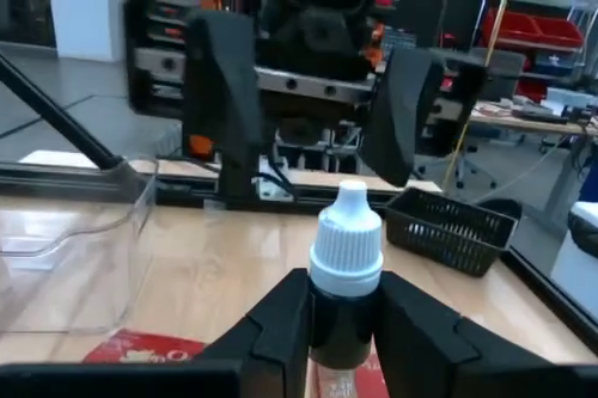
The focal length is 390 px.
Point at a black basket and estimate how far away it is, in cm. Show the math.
Pixel: (449, 233)
Opposite edges: (386, 213), (504, 250)
Apparent size = √((504 − 386)² + (250 − 213)²) = 124 px
True size ≈ 14.4 cm
Distance = focal length × true size ÷ apparent size = 390 × 14.4 ÷ 124 = 45.3 cm
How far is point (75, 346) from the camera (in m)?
0.312
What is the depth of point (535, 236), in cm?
260.7
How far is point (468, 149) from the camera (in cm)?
372.4
